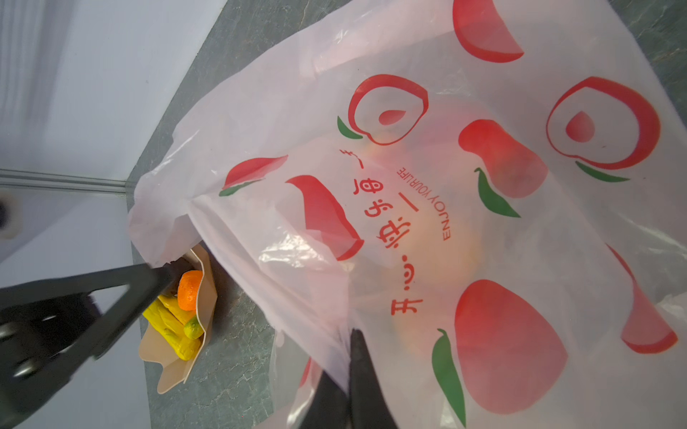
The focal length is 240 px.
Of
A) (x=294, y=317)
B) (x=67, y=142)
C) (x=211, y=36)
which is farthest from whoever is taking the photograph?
(x=67, y=142)

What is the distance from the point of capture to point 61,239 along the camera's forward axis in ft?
2.063

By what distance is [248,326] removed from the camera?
0.362 metres

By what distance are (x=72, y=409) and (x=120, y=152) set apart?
56.8 centimetres

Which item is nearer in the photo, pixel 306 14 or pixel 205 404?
pixel 306 14

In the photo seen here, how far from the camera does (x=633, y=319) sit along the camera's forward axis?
0.149 meters

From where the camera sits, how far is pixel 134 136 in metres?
0.632

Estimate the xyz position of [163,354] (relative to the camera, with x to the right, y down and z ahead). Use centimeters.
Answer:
(-31.9, 23.9, 41.8)

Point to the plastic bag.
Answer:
(371, 222)

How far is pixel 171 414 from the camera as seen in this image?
504 mm

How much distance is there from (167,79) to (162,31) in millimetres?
101

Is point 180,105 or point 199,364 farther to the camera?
point 180,105

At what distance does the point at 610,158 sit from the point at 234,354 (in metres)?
0.485

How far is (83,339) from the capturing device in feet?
0.460

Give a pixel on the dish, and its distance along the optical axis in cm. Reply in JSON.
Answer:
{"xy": [164, 356], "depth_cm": 41.5}

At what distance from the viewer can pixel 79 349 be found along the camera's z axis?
5.43 inches

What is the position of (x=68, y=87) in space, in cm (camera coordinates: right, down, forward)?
(-56.5, -22.8, 48.9)

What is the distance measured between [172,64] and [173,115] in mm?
98

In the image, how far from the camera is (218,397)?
405 mm
